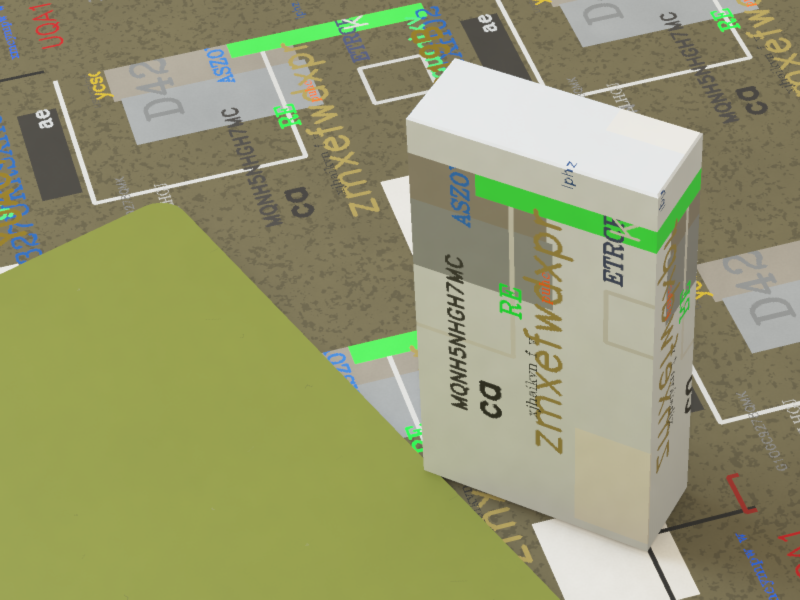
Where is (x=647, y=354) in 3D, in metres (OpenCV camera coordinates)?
(0.085, 0.019, 0.956)

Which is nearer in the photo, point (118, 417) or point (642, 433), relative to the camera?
point (642, 433)

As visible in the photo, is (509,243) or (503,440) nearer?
(509,243)

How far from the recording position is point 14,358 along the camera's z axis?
1.113 metres

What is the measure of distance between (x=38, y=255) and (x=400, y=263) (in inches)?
5.95

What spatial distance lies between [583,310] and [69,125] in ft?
1.129

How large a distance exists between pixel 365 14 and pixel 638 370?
355 millimetres

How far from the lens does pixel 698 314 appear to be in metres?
1.118

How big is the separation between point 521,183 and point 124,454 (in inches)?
8.90

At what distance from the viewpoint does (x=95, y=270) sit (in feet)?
3.768

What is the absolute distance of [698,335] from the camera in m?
1.110

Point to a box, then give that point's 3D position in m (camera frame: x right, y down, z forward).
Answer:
(554,298), at (0.053, -0.001, 0.961)

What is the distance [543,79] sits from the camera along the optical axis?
122.9 centimetres

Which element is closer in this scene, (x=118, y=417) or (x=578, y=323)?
(x=578, y=323)

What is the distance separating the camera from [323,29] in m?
1.261

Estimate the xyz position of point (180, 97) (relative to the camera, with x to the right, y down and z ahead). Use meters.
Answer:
(-0.097, -0.089, 1.230)

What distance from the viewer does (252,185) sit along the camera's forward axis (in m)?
1.186

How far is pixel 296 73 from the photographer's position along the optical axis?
1239mm
